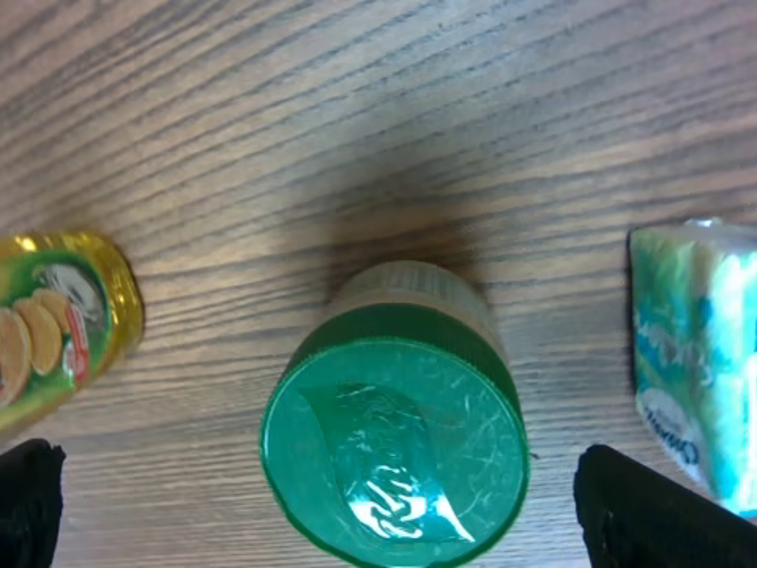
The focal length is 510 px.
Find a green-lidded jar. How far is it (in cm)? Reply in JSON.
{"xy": [393, 442], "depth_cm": 12.2}
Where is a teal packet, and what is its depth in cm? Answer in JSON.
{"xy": [726, 281], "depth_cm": 12.9}
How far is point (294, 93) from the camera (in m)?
0.188
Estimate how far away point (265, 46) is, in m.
0.186
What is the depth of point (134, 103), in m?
0.200
